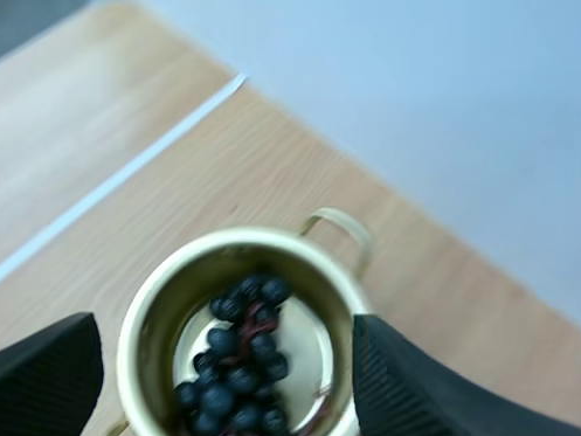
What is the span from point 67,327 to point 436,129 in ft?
0.978

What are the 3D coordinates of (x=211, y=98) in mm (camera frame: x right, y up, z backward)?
(-89, 133, -501)

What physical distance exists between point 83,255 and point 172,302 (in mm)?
127

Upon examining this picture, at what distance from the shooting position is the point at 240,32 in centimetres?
42.6

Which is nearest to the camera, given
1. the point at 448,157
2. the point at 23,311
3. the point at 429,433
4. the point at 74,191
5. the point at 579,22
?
the point at 429,433

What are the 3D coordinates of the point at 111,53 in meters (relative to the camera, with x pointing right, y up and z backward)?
(-0.216, 0.199, -0.533)

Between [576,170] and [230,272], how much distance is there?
24.3 centimetres

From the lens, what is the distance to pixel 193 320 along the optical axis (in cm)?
35.9

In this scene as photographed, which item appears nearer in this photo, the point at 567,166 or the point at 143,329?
the point at 567,166

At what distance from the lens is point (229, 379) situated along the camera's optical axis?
30.6cm

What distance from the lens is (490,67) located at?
270mm

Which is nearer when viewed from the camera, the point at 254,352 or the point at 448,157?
the point at 254,352

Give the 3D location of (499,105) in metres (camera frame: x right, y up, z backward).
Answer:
(0.131, 0.070, -0.285)

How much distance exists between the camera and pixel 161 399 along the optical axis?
30.7 centimetres

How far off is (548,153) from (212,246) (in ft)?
0.761

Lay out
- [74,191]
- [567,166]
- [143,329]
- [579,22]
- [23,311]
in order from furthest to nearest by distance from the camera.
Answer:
[74,191]
[23,311]
[143,329]
[567,166]
[579,22]

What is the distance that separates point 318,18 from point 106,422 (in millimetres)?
346

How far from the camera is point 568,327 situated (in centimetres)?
38.3

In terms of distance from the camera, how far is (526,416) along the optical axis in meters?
0.068

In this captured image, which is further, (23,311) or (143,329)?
(23,311)

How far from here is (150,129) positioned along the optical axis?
0.479 m

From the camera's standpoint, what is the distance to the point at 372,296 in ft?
1.292

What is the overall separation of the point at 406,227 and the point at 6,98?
1.502 ft
